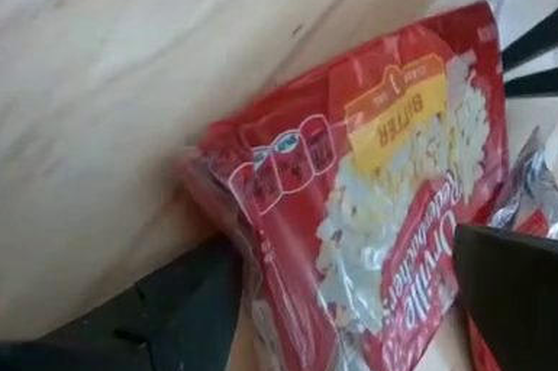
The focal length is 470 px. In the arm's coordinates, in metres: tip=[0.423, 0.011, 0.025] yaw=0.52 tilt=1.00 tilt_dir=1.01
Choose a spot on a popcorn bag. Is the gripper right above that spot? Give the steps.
Popcorn bag: pixel (339, 174)
Going straight down, the gripper lands at: (326, 247)
Error right in the image ≈ 0.005 m
Error up in the image ≈ 0.018 m
Image right, in the arm's axes = (cos(yaw), sin(yaw)) = (cos(0.52), sin(0.52)) = (0.868, 0.497)
Image up, in the arm's axes = (-sin(yaw), cos(yaw)) = (-0.497, 0.868)
Move = error right × image right + error up × image up = 0.005 × (0.868, 0.497) + 0.018 × (-0.497, 0.868) = (-0.005, 0.018) m
Target = tip + move = (0.423, 0.011) + (-0.005, 0.018) = (0.418, 0.029) m
Length of the move = √((-0.005)² + 0.018²) = 0.019 m
Lined up (within 0.02 m)? 0.019 < 0.02, so yes
